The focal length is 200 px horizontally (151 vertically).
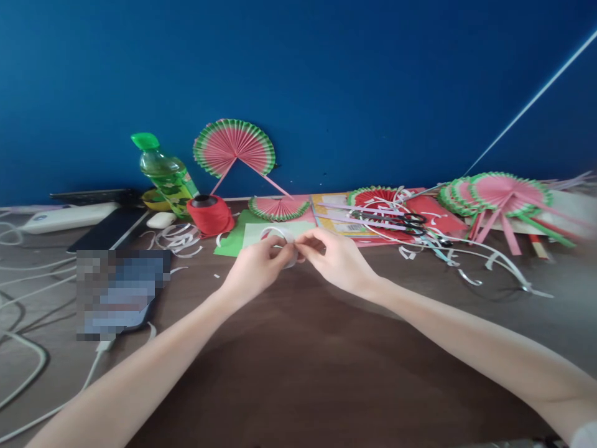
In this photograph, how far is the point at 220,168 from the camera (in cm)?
39.1

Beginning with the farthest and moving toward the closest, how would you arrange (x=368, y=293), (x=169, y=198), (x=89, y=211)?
(x=89, y=211), (x=169, y=198), (x=368, y=293)

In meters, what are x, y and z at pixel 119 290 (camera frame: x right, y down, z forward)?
(-0.257, 0.126, 0.273)

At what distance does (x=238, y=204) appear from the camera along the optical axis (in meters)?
0.455

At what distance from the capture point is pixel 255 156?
1.247ft

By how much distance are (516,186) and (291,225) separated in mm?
469

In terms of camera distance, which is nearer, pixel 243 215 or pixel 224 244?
pixel 224 244

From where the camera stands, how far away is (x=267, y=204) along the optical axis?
1.461 ft

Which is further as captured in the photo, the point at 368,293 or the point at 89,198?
the point at 89,198

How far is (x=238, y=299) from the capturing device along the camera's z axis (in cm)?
20.5

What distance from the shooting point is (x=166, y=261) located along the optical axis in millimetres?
327

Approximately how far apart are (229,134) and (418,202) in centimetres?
42.8

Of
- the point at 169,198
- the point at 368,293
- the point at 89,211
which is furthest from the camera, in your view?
the point at 89,211

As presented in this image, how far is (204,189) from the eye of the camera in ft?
2.814

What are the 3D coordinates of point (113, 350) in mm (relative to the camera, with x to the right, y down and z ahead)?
(-228, 206, 233)

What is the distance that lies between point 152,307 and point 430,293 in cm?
40.1

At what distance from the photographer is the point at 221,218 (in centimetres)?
35.9

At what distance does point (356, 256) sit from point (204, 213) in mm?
258

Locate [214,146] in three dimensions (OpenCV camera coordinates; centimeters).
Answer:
(-15.2, -18.5, 35.4)

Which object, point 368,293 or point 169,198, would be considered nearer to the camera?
point 368,293

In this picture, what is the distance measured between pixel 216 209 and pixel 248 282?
195mm

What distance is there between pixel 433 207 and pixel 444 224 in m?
0.064

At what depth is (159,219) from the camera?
0.393 metres
